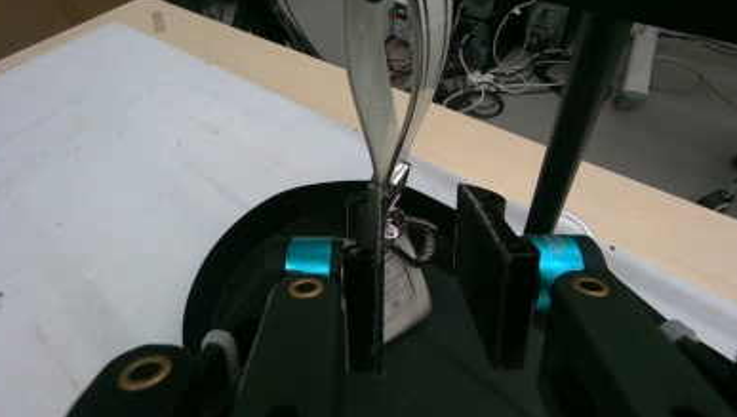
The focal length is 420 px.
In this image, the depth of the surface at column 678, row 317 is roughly 0.22 m.
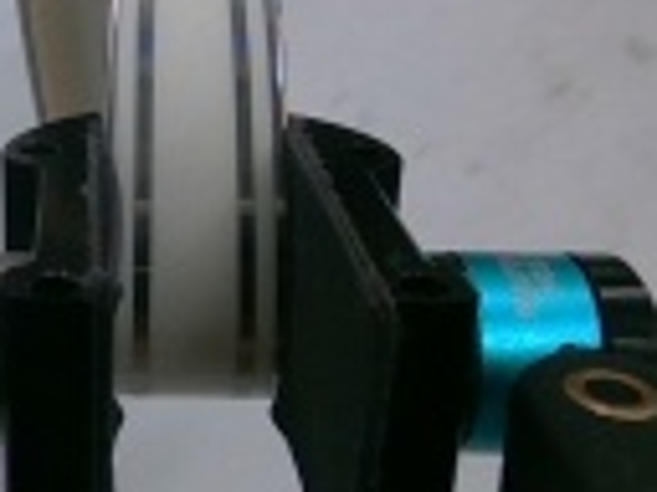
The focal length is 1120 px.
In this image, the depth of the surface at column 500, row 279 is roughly 0.09 m.
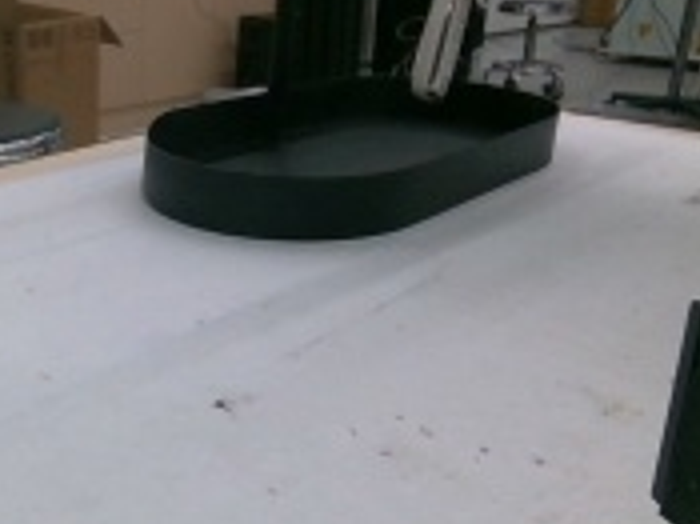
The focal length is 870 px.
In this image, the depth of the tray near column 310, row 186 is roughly 0.39 m.
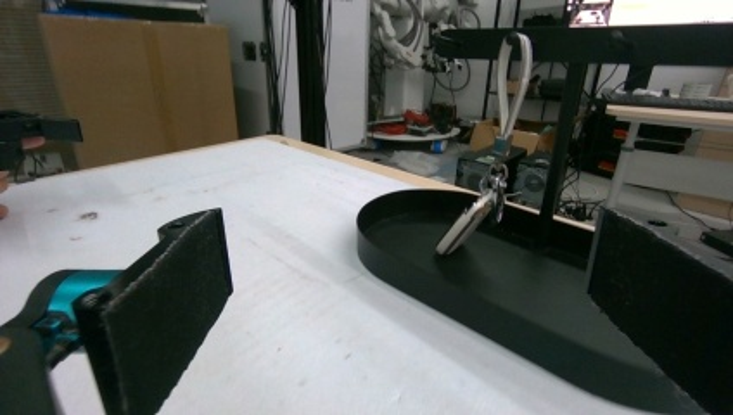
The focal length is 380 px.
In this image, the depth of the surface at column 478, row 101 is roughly 3.47 m.
